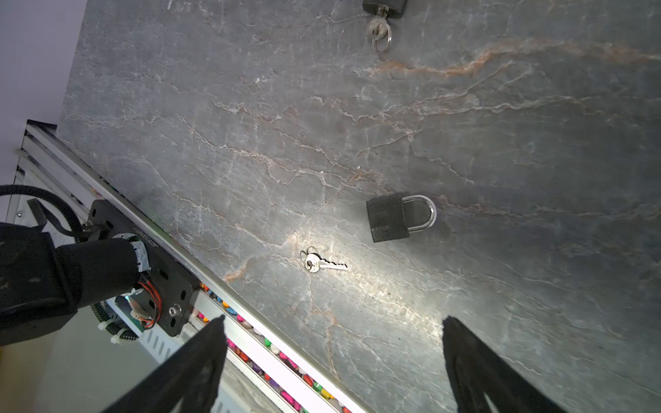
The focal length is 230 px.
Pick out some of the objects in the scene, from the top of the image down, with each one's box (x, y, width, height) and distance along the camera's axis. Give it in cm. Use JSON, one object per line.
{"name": "silver key", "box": [366, 17, 23, 23], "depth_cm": 19.2}
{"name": "black padlock", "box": [366, 194, 71, 49], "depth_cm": 18.0}
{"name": "silver key", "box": [304, 253, 44, 20], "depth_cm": 21.2}

